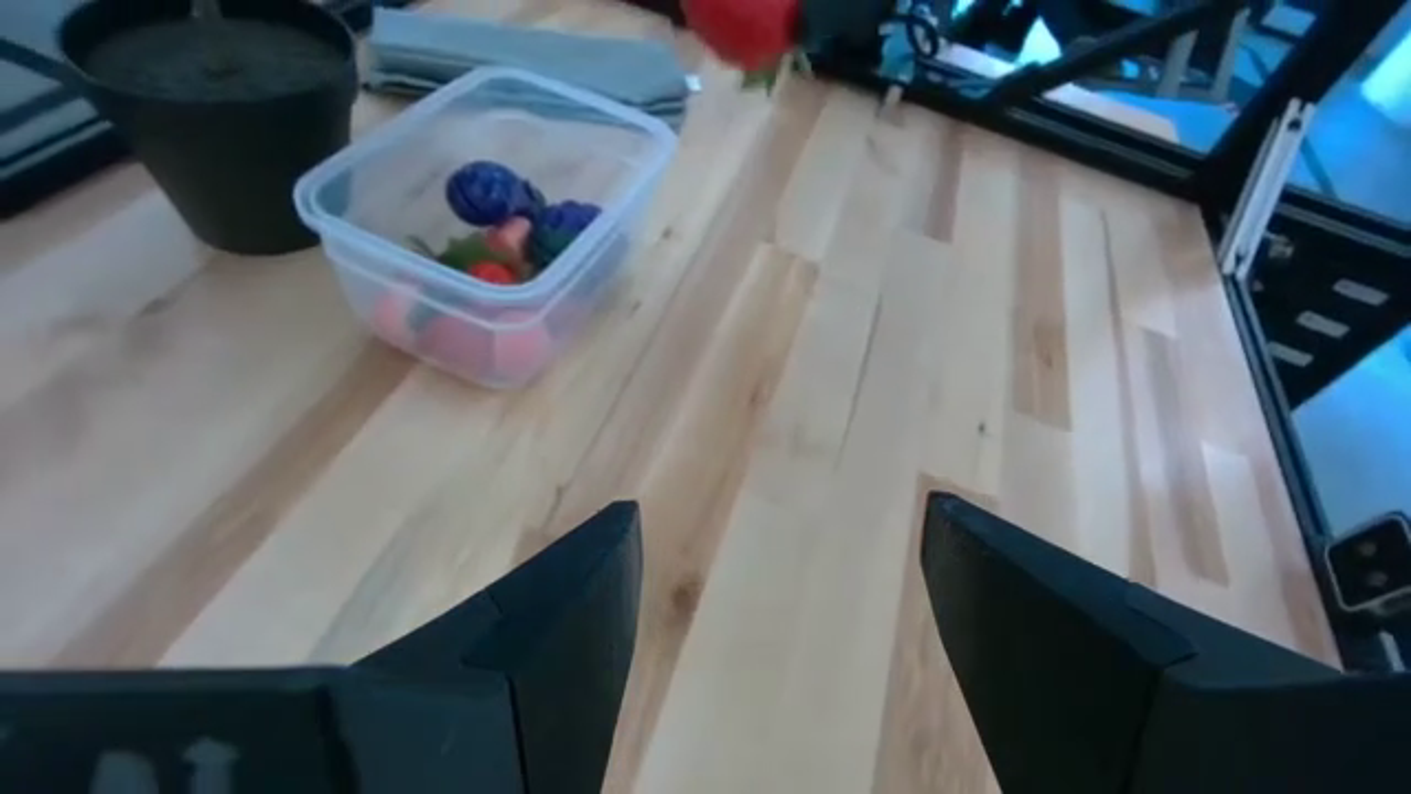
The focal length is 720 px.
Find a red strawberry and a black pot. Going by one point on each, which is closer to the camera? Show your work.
Red strawberry: at (757, 45), depth: about 17.7 cm
Black pot: at (228, 151), depth: about 32.8 cm
Compare the depths: 17.7 < 32.8
Closer to the camera: red strawberry
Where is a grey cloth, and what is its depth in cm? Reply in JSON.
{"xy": [428, 47], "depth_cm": 51.3}
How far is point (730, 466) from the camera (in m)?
0.36
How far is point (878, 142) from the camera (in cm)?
61.9
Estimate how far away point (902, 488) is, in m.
0.38
